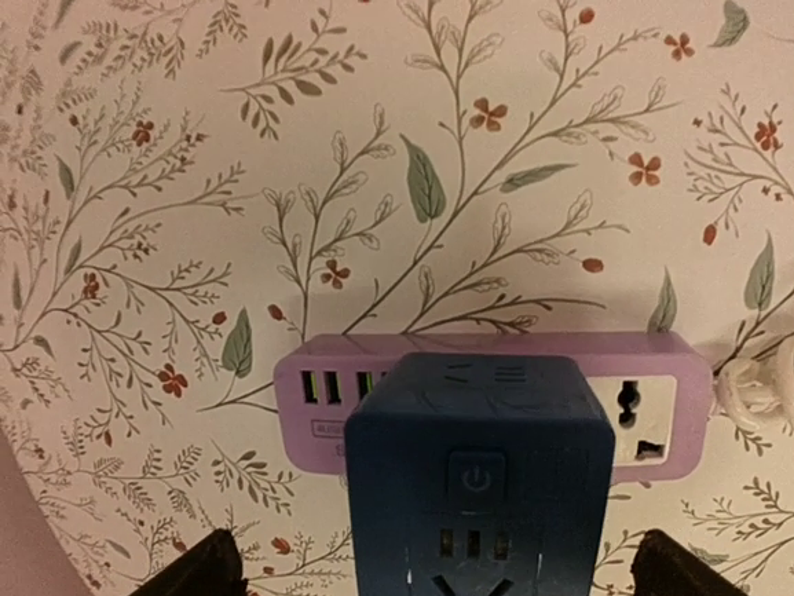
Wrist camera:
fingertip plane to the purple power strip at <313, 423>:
8 centimeters.
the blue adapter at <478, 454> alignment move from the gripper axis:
Right: 1 centimeter; up: 2 centimeters.
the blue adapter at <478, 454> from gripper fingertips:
3 centimeters.
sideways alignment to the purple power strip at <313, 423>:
Left: 5 centimeters.
